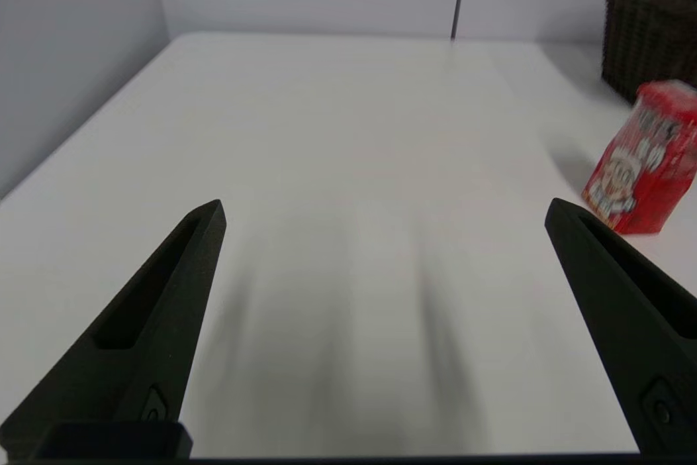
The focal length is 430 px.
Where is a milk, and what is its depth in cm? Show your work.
Position in the image: (654, 161)
Opposite edges: (615, 135), (691, 182)
Span in the image = √((691 − 615)² + (182 − 135)²) = 89 px
Actual span ≈ 5.3 cm
Distance from the camera = focal length × actual span ÷ span in the image = 430 × 5.3 ÷ 89 = 25.6 cm
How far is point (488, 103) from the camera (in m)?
0.438
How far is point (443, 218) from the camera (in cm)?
29.4
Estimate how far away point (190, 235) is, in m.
0.103
